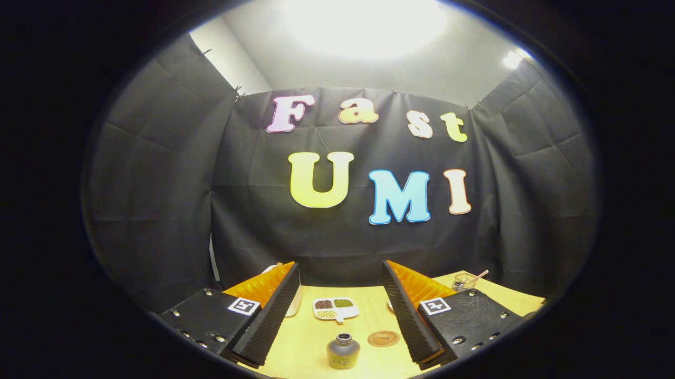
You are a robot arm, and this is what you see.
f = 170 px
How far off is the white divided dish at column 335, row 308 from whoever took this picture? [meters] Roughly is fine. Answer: 0.49 m
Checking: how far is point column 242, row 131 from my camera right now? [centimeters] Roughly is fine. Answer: 84 cm
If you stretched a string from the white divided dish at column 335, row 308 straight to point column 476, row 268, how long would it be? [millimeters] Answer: 950 mm
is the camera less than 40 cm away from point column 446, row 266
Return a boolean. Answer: false
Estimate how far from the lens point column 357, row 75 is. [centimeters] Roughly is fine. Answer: 162 cm
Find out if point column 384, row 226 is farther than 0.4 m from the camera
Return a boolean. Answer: true
